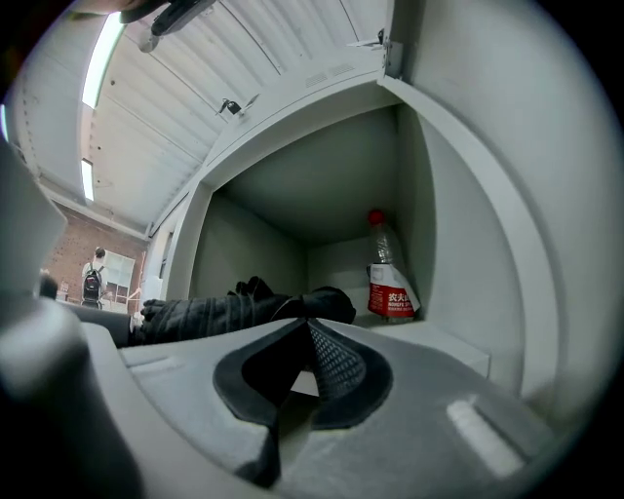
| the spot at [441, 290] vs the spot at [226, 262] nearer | the spot at [441, 290] |
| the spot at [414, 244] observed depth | 0.206 m |
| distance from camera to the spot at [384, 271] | 0.230 m |
